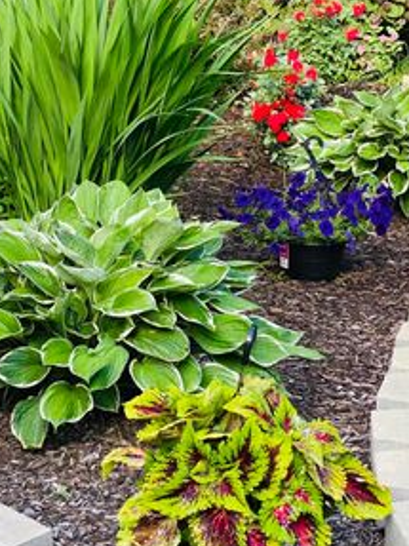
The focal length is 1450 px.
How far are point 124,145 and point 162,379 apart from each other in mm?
1274

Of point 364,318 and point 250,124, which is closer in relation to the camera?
point 364,318

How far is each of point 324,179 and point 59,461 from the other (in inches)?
107

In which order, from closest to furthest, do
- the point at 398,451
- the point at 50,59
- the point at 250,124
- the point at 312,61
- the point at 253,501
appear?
1. the point at 253,501
2. the point at 398,451
3. the point at 50,59
4. the point at 250,124
5. the point at 312,61

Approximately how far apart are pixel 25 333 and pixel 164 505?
968mm

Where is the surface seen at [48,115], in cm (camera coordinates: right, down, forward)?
(-46, -47, 428)

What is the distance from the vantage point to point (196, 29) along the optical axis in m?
4.55

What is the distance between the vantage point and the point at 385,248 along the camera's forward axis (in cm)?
556

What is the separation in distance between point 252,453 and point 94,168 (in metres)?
1.88

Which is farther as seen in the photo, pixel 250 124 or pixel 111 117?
pixel 250 124

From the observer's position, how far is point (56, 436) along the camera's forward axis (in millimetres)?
3462

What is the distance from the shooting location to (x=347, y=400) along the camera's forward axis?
12.4 feet

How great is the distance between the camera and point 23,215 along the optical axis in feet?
14.6

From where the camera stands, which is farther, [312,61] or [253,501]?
[312,61]

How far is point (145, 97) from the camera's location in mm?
4422

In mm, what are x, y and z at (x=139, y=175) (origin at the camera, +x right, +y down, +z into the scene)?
(-203, -305, 4537)

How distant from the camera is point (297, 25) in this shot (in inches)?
383

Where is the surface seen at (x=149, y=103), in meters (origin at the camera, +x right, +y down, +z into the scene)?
(-0.17, -0.52, 4.42)

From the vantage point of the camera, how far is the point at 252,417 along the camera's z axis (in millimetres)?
2736

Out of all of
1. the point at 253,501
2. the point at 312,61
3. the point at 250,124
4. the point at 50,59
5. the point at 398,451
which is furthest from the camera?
the point at 312,61

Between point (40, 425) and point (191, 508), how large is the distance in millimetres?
808

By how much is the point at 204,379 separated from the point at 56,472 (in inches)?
17.7

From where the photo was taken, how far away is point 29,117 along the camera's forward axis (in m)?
4.30
